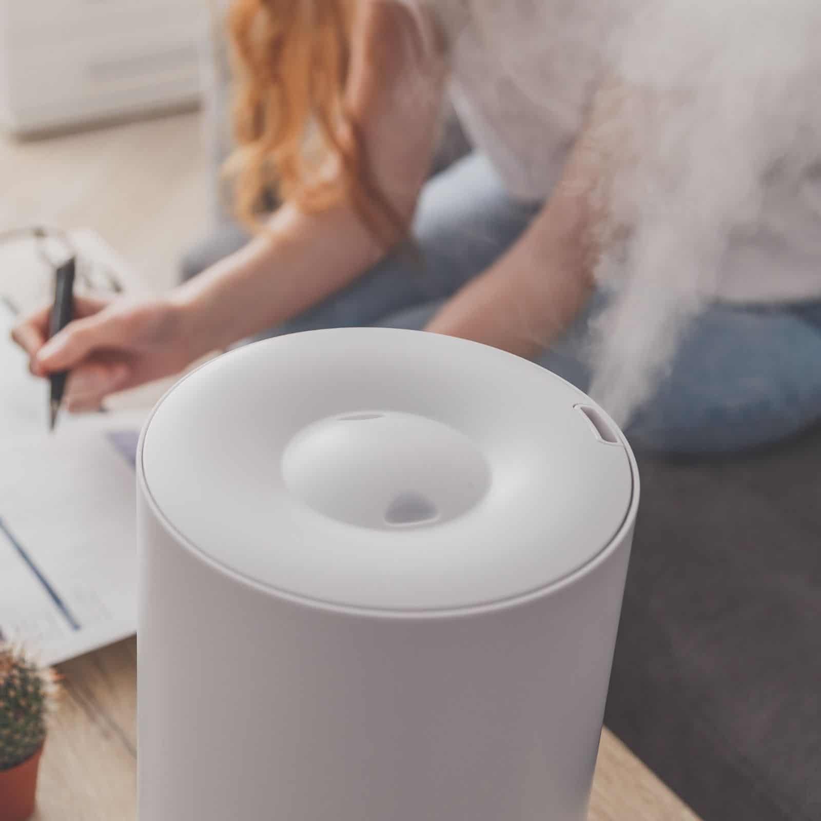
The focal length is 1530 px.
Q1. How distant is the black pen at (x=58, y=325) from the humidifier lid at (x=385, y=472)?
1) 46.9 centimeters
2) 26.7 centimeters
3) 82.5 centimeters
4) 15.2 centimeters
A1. 1

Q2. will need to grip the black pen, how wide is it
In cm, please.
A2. 0.9 centimeters

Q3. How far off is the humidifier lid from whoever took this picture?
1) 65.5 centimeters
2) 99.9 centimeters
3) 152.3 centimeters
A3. 1

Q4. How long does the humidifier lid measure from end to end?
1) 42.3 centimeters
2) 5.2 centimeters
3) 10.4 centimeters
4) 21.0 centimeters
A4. 4

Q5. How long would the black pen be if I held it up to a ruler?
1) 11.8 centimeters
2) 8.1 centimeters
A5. 1

